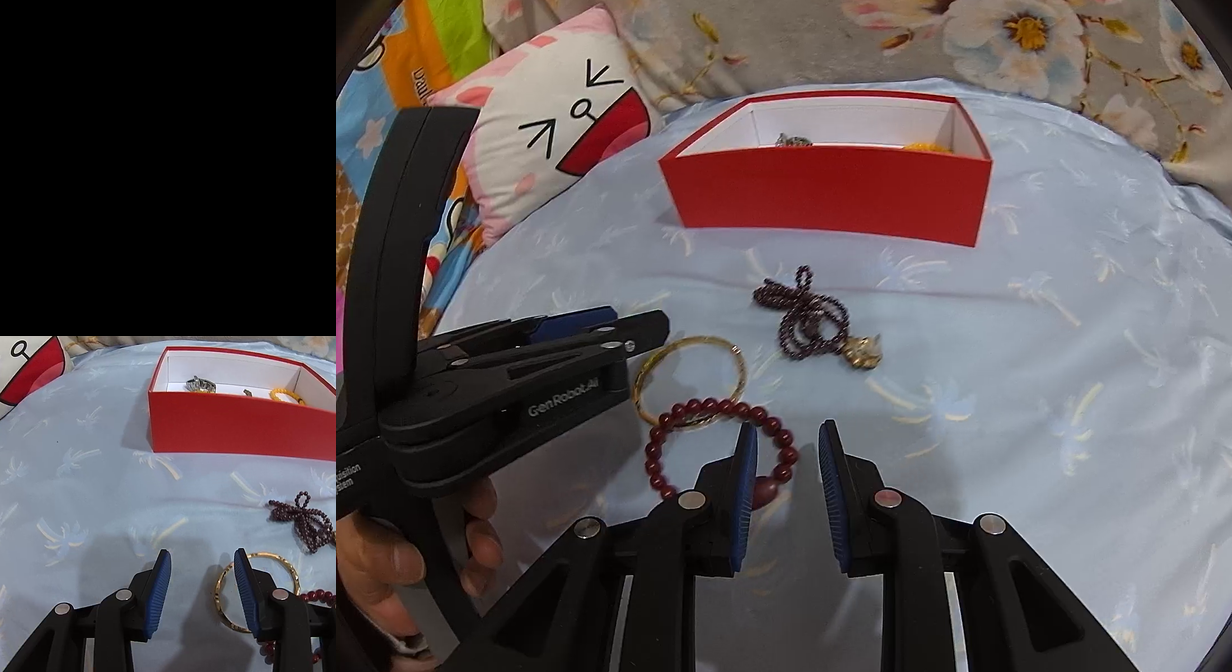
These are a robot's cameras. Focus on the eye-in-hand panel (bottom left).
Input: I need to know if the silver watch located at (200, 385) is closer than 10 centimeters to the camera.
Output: No
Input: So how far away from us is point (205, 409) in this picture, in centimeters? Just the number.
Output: 16.4
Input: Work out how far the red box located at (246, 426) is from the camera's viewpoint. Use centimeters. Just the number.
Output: 17.3
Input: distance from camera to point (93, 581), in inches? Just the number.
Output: 5.3
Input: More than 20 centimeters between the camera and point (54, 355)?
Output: Yes
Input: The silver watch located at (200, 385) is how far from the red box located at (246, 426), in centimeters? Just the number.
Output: 16.2
